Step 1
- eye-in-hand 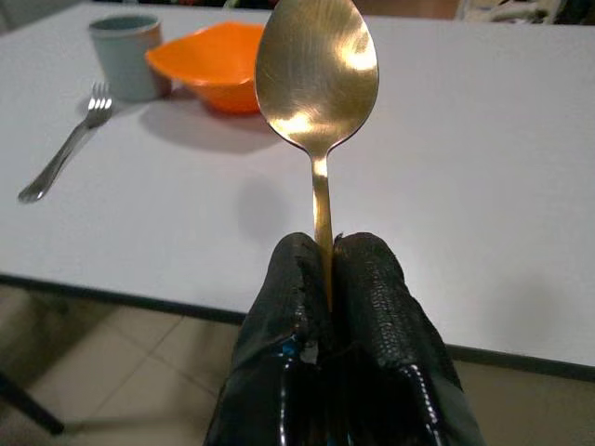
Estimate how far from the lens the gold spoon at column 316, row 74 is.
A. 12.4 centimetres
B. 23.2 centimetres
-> A
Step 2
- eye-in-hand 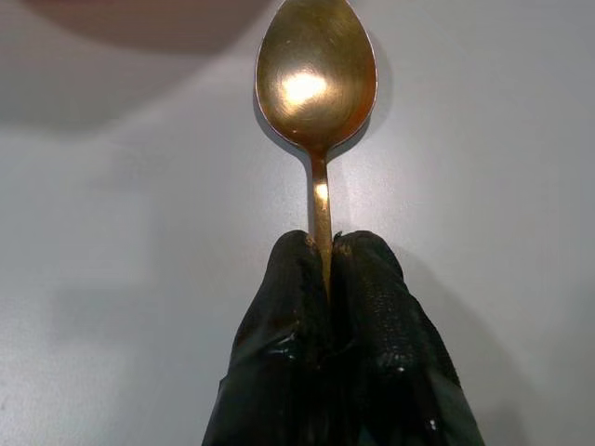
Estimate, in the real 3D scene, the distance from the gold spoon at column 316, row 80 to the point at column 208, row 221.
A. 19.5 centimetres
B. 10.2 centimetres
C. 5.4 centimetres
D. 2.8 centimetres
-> C
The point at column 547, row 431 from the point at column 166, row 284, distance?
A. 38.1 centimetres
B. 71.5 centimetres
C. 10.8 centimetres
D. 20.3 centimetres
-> C
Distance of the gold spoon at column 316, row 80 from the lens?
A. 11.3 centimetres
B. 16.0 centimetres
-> A
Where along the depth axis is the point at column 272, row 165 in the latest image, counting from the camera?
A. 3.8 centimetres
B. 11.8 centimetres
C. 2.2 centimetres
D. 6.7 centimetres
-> B
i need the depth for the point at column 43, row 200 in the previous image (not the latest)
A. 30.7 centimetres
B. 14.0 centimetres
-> A
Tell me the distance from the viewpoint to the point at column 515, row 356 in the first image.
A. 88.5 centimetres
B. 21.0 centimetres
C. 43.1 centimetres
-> B
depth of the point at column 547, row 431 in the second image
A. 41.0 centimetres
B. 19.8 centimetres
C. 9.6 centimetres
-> C
